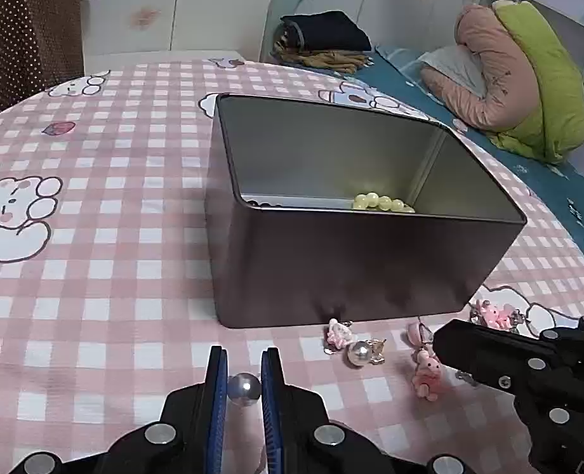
How far away from the viewer does the spot at pixel 163,339 sit? Use cm.
15.4
depth of the spot at pixel 34,141
Use cm.
23.9
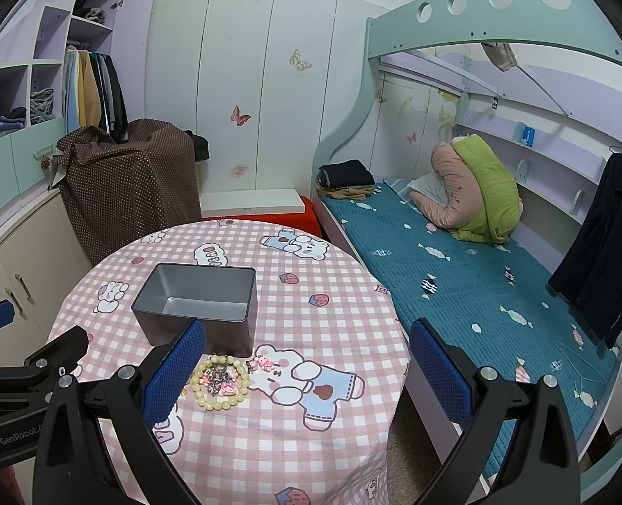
How far away from the viewer does the spot at pixel 452,314 sit? Use cm.
74.6
depth of the spot at pixel 418,131
Use cm.
160.9
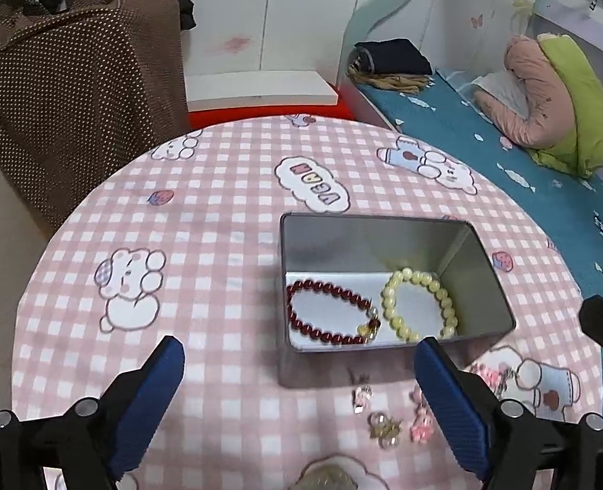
How far away from the viewer does the spot at pixel 117,309 sit? Use cm.
22.0
depth of the spot at pixel 94,123
Use cm.
60.0
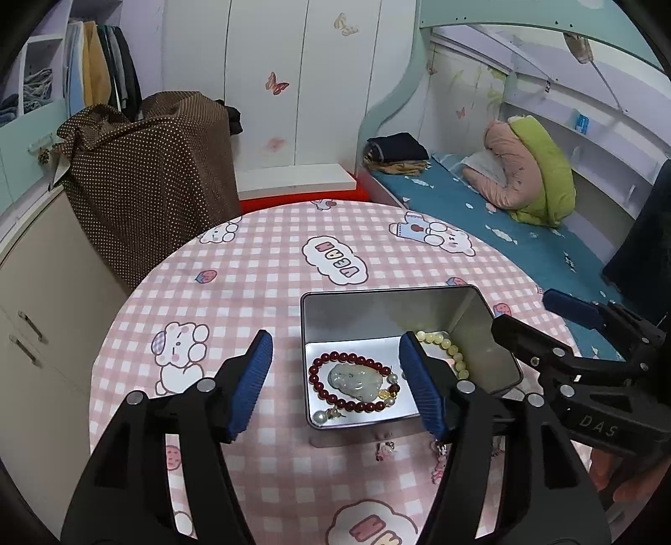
How far away from the viewer does the spot at pixel 378,193 sit? Use cm.
127.2
depth of the spot at pixel 252,117
Use cm.
113.9
